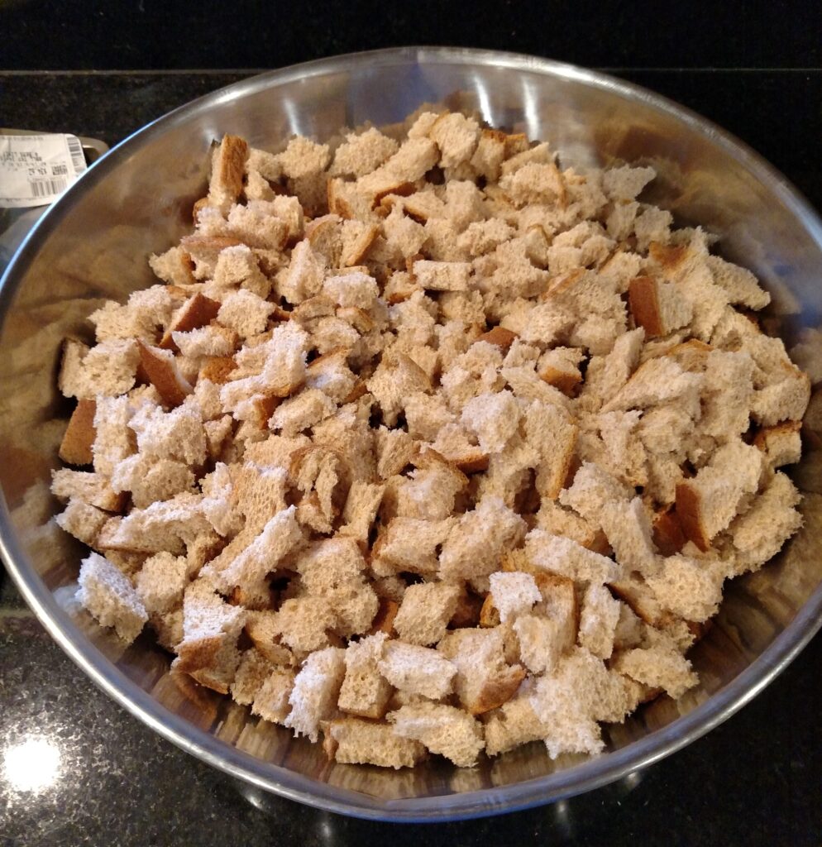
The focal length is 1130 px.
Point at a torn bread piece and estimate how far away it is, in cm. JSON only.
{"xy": [370, 744], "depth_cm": 41.0}
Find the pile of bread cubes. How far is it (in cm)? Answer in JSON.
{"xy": [428, 442], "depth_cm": 47.4}
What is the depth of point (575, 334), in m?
0.494
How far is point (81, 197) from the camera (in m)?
0.509
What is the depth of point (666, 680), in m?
0.415
